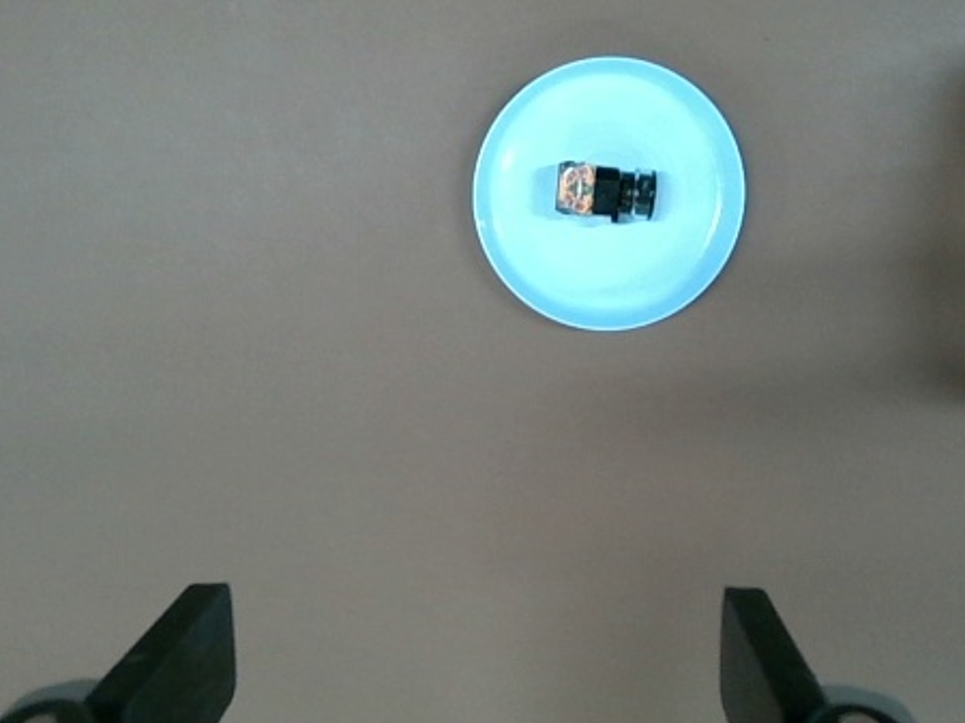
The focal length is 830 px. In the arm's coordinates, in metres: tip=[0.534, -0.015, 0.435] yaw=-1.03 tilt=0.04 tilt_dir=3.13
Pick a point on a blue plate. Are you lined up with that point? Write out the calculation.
Blue plate: pixel (597, 275)
Where the gripper would land: (528, 331)
Error right in the image ≈ 0.050 m
Error up in the image ≈ 0.041 m
Image right, in the arm's axes = (cos(yaw), sin(yaw)) = (cos(-1.03), sin(-1.03)) = (0.515, -0.857)
Image up, in the arm's axes = (-sin(yaw), cos(yaw)) = (0.857, 0.515)
Move = error right × image right + error up × image up = 0.050 × (0.515, -0.857) + 0.041 × (0.857, 0.515) = (0.061, -0.022) m
Target = tip + move = (0.534, -0.015) + (0.061, -0.022) = (0.595, -0.037) m
Length of the move = √(0.061² + (-0.022)²) = 0.065 m
Lined up (within 0.02 m)? 0.065 ≥ 0.02, so no
